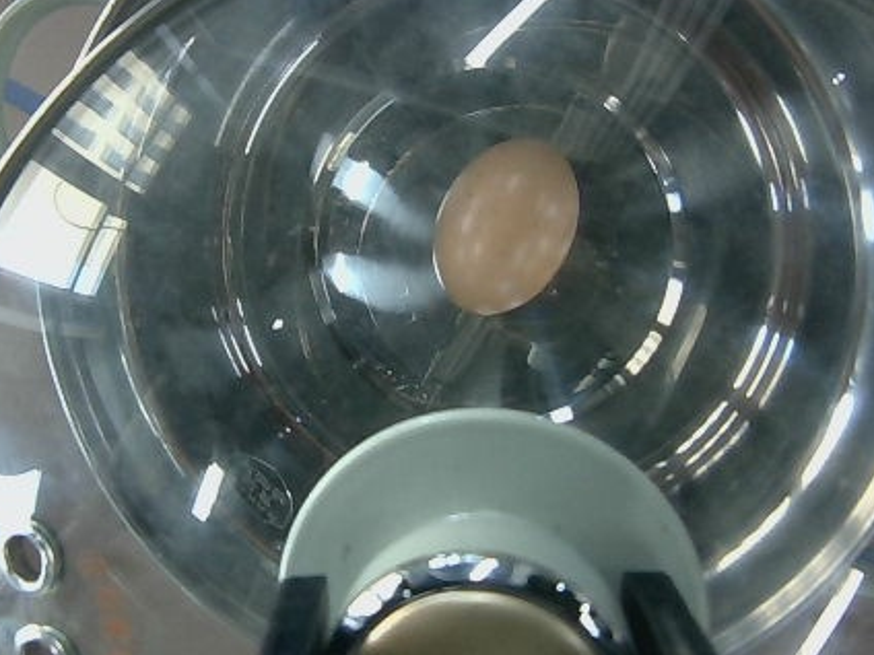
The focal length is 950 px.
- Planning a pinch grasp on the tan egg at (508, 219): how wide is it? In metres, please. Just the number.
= 0.043
